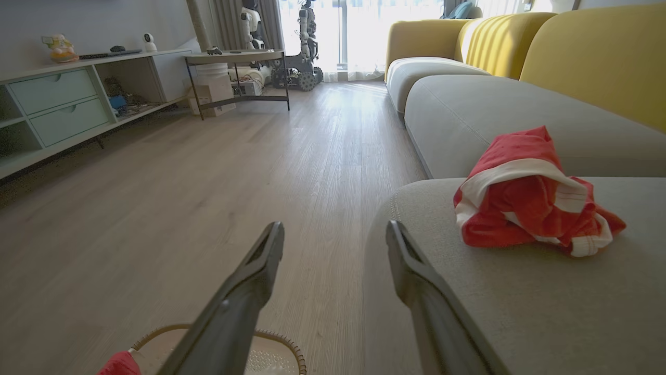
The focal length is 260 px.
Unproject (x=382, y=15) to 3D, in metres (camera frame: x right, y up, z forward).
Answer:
(0.687, 2.322, 3.451)

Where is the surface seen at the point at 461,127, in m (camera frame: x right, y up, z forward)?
(0.385, 0.180, 0.765)

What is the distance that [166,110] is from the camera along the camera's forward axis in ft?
8.349

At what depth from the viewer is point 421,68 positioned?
1665 millimetres

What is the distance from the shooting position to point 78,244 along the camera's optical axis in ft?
2.912

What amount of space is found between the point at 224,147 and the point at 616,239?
1729 millimetres

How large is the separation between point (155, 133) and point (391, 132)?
1.769m

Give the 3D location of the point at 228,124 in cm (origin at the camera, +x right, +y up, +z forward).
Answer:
(-83.0, 50.8, 208.4)

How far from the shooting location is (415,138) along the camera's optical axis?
1256 millimetres

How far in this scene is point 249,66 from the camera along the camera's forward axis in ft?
10.733

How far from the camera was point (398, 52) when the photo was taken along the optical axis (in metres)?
2.685

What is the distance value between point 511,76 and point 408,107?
2.087 ft

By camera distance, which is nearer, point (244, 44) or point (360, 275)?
point (360, 275)

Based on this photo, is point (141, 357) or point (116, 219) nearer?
point (141, 357)

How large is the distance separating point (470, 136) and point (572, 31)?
891 millimetres

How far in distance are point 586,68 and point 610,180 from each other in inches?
34.69

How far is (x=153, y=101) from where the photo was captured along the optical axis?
79.67 inches

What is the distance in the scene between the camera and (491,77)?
1291 millimetres

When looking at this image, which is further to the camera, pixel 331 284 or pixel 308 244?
pixel 308 244

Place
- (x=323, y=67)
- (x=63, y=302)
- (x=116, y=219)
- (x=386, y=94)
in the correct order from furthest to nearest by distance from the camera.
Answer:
(x=323, y=67), (x=386, y=94), (x=116, y=219), (x=63, y=302)

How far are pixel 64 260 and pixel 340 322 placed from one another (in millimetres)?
927

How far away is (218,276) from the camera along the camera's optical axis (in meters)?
0.735

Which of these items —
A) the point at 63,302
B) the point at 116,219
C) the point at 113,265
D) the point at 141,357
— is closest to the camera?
the point at 141,357
